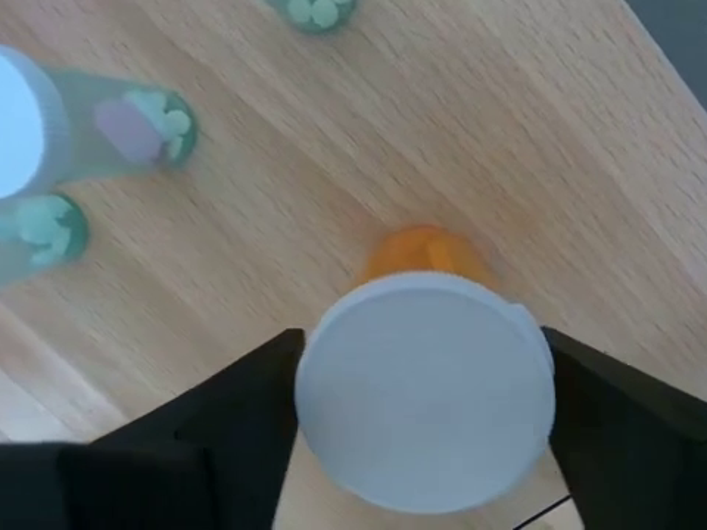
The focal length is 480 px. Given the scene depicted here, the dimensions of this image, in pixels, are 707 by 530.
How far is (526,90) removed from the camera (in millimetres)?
126

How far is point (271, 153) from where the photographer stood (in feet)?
0.46

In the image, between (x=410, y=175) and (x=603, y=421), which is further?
(x=410, y=175)

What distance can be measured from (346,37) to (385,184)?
0.04 metres

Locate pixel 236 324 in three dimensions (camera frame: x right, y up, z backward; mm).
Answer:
(-38, -19, -157)

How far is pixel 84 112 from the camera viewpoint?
0.09 m

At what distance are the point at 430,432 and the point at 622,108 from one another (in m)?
0.10

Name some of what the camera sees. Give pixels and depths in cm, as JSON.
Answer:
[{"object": "wide orange bottle", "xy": [426, 390], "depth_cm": 8.3}]

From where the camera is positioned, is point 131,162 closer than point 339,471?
No

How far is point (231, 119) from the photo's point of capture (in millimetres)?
138

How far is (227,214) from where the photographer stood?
0.15 meters

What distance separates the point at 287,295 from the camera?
5.97 inches

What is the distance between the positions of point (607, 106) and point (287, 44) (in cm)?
8.8

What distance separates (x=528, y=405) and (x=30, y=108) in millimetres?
97

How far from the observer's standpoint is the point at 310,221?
0.472 ft

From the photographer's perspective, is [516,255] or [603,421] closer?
[603,421]

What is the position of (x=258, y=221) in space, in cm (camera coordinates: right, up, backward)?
(-2.8, 1.3, -14.6)

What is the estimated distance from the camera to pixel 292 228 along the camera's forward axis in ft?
0.48
